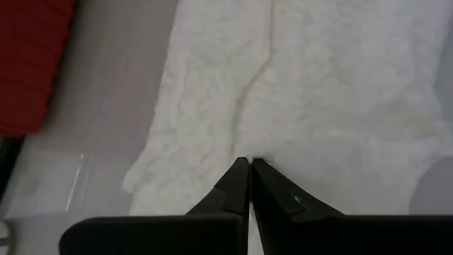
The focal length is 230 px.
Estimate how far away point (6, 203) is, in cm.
35.1
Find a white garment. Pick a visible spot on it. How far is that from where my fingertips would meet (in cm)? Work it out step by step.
Where the fingertips would meet: at (249, 170), depth ≈ 11.0 cm
White garment: at (299, 76), depth ≈ 24.3 cm
Ahead = object depth − fingertip depth = 24.3 − 11.0 = 13.3 cm
Right of the fingertips ≈ 6.5 cm
Down from the fingertips ≈ -7.5 cm
Straight-line distance = √(ahead² + right² + down²) = √(13.3² + 6.5² + (-7.5)²) = 16.6 cm
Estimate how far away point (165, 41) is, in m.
0.318
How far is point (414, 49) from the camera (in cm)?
21.1
